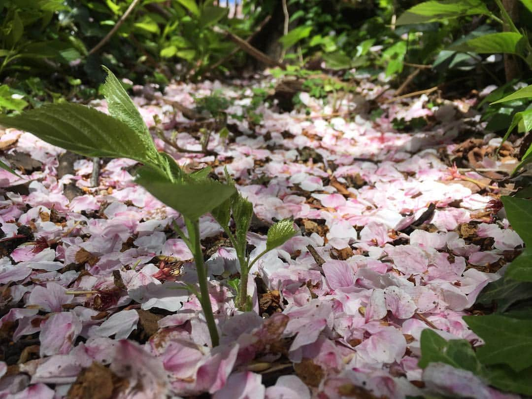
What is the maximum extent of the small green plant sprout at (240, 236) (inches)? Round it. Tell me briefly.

Approximately 3 inches.

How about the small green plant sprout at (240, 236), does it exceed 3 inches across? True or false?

false

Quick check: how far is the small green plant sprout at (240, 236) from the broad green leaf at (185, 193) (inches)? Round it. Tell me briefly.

~3 inches

